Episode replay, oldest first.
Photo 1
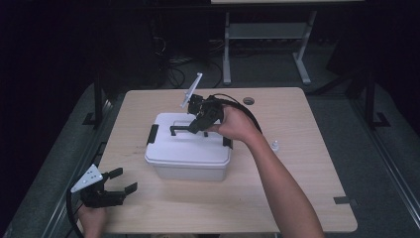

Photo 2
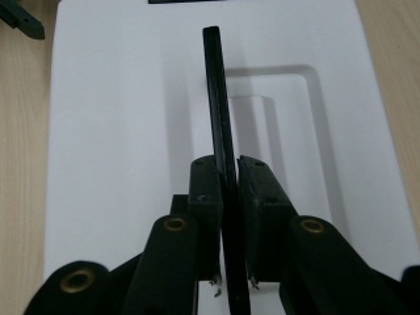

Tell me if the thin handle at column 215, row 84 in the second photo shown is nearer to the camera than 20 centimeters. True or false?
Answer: True
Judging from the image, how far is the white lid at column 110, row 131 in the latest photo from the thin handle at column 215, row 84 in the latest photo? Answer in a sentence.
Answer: The thin handle at column 215, row 84 in the latest photo lies at a distance from the white lid at column 110, row 131 in the latest photo of about 7.9 centimeters.
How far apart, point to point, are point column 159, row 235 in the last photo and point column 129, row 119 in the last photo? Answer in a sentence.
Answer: Point column 159, row 235 in the last photo and point column 129, row 119 in the last photo sit about 11.1 centimeters from each other.
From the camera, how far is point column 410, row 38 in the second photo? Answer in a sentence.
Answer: Along the camera's viewing axis, point column 410, row 38 in the second photo is 33.6 centimeters out.
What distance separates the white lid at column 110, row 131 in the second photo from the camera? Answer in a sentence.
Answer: The camera sees the white lid at column 110, row 131 in the second photo at a depth of 16.0 centimeters.
